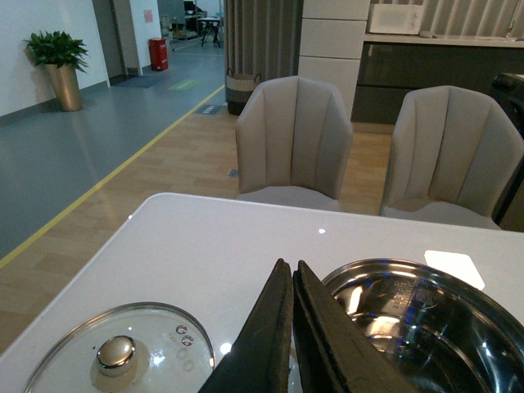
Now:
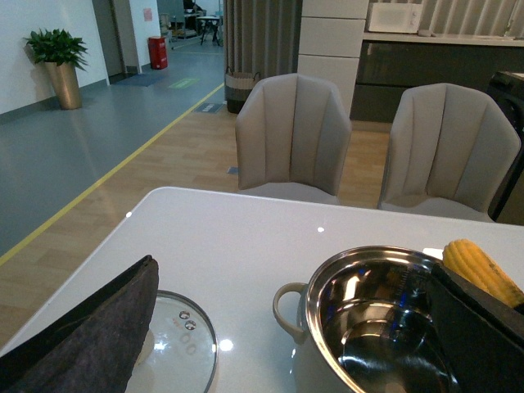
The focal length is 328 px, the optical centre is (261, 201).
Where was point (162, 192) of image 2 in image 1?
[161, 198]
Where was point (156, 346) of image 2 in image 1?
[152, 364]
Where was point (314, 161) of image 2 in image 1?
[315, 165]
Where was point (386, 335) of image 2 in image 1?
[390, 350]
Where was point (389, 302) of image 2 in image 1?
[395, 317]
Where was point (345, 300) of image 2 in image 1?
[348, 314]
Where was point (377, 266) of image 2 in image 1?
[382, 280]
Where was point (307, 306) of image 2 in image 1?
hidden
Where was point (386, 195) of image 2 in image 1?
[388, 199]
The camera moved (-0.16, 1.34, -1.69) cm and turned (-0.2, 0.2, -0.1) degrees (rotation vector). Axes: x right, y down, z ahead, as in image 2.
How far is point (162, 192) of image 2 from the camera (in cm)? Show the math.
In image 1: (161, 198)
Lens distortion: small
Without the rotation = (161, 198) rotated by (0.2, -0.2, 0.1) degrees = (160, 197)
Shift in y = 197 - 192 = 5 px, too small to triangulate
Depth by eye ≈ 86.4 cm
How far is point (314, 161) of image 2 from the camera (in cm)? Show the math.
In image 1: (315, 165)
Lens distortion: small
Without the rotation = (315, 165) rotated by (0.2, -0.2, 0.1) degrees = (314, 164)
Shift in y = 164 - 161 = 3 px, too small to triangulate
Depth by eye ≈ 147.2 cm
